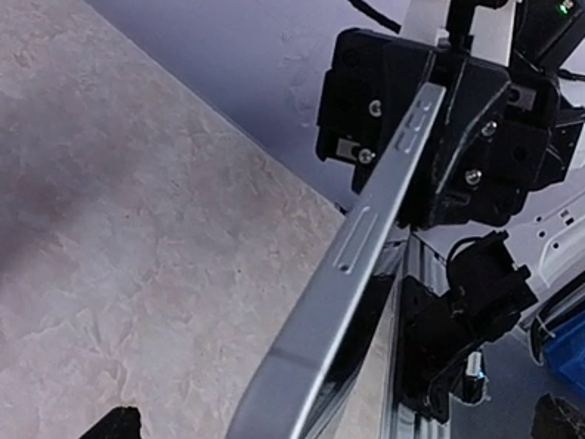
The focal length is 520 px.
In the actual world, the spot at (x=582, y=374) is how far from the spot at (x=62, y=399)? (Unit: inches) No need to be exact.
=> 28 inches
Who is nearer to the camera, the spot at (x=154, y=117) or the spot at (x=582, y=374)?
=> the spot at (x=154, y=117)
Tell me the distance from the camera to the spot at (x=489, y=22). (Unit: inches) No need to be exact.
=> 8 inches
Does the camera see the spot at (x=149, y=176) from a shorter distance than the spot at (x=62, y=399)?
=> no
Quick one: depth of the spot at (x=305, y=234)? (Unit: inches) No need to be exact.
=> 23 inches
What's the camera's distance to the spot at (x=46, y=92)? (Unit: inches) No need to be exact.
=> 17 inches
